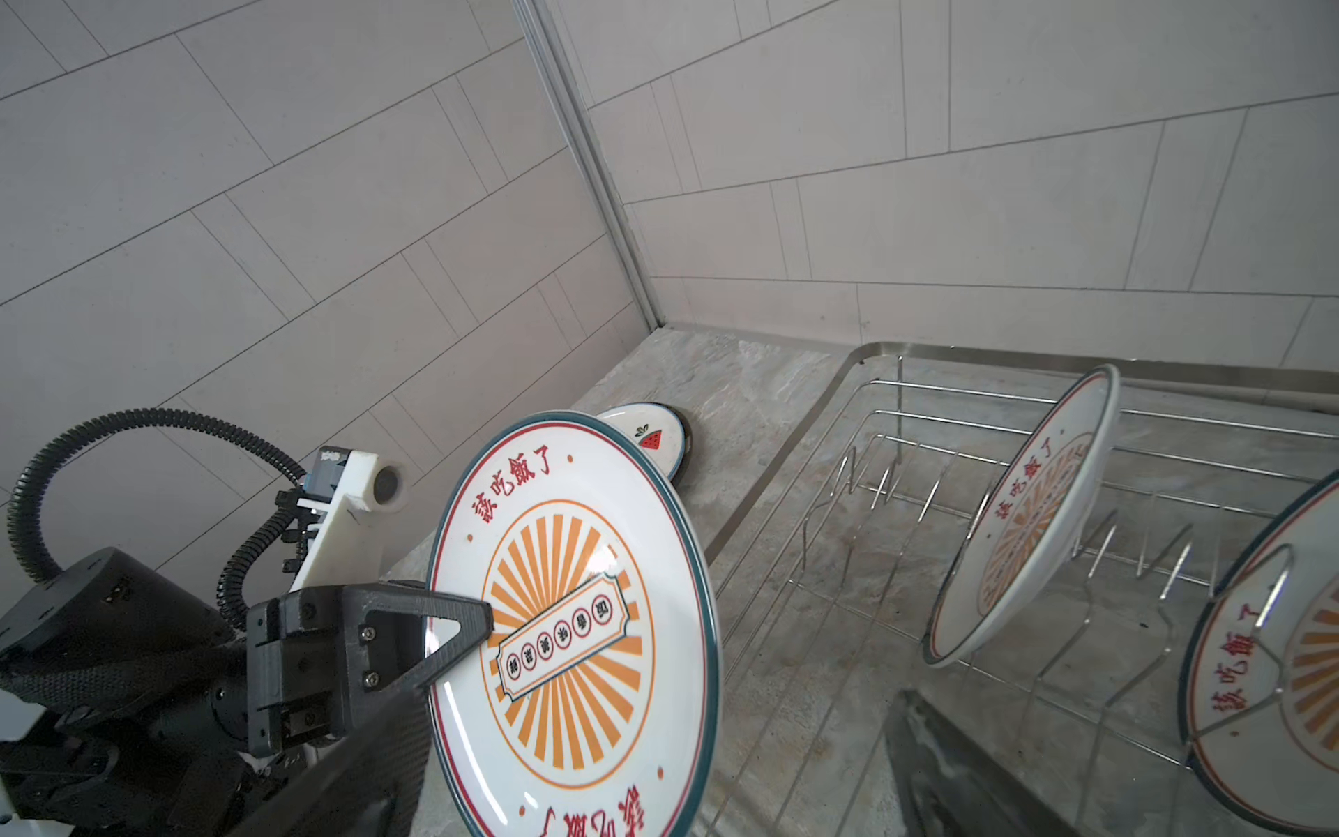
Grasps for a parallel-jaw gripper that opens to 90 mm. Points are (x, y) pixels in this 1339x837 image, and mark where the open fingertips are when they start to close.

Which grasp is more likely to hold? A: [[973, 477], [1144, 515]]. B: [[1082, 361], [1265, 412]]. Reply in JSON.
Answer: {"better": "A", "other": "slips"}

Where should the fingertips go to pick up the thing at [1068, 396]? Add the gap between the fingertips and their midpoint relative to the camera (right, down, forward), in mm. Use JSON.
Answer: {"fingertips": [[1003, 449], [1140, 471]], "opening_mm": 50, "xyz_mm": [204, 4, 227]}

